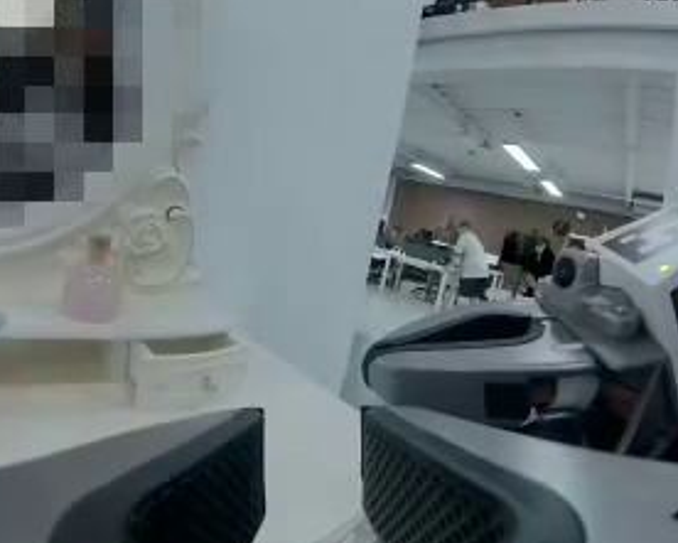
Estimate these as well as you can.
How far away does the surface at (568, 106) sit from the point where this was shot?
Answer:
Looks like 302.9 centimeters.
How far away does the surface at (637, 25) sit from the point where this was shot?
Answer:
Looks like 174.1 centimeters.
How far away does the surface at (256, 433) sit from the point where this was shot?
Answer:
Looks like 10.5 centimeters.
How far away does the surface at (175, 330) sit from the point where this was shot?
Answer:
Looks like 46.9 centimeters.
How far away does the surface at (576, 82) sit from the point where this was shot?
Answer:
Looks like 245.3 centimeters.
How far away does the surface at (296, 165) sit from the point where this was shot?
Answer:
Looks like 73.5 centimeters.
